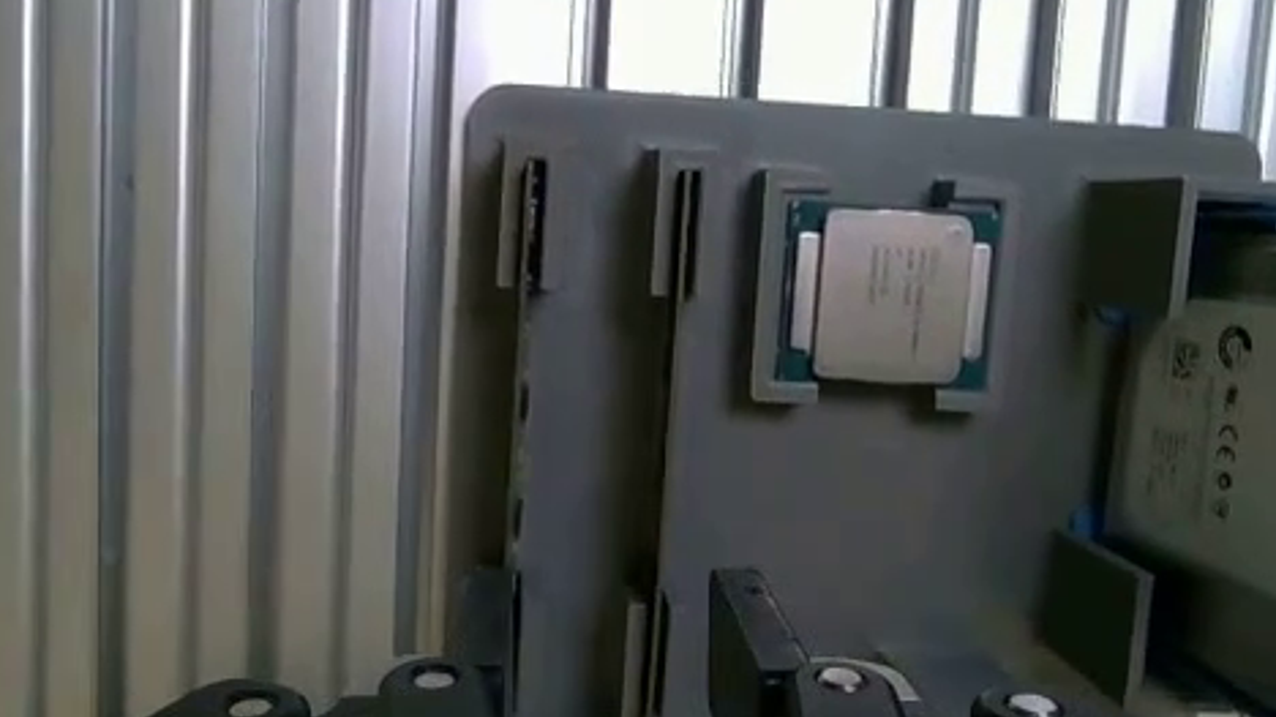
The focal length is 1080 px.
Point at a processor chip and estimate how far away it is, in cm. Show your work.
Location: (895, 303)
Endpoints: (894, 383), (902, 212)
Apparent size = sqrt((902 - 894)^2 + (383 - 212)^2) = 171 px
Physical size ≈ 4.3 cm
Depth = focal length * physical size / apparent size = 1080 * 4.3 / 171 = 27.2 cm
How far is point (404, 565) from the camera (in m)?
0.292
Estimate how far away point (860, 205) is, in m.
0.267
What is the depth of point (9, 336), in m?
0.283
